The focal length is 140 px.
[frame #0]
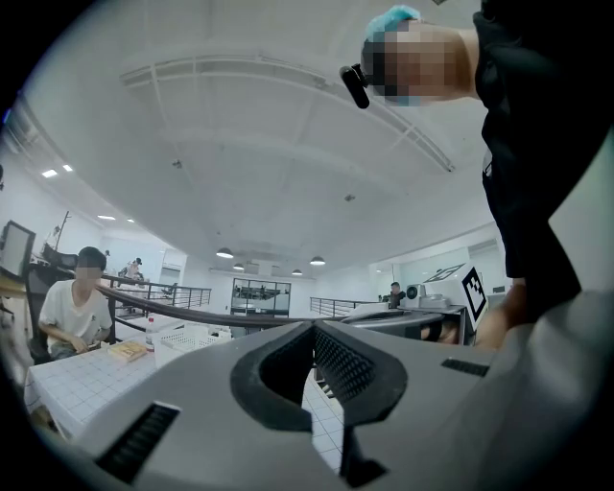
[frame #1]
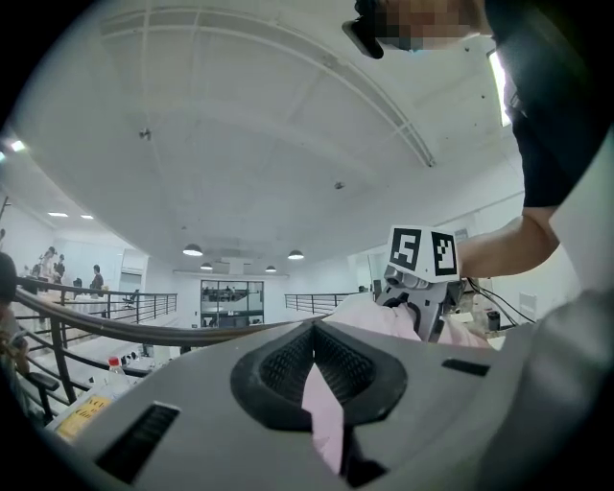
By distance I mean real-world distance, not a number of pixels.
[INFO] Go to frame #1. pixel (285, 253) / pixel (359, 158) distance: 5.20 meters
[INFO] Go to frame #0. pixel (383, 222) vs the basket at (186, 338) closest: the basket at (186, 338)
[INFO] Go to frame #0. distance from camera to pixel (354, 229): 4.75 meters
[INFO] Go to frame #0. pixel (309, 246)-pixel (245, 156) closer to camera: pixel (245, 156)
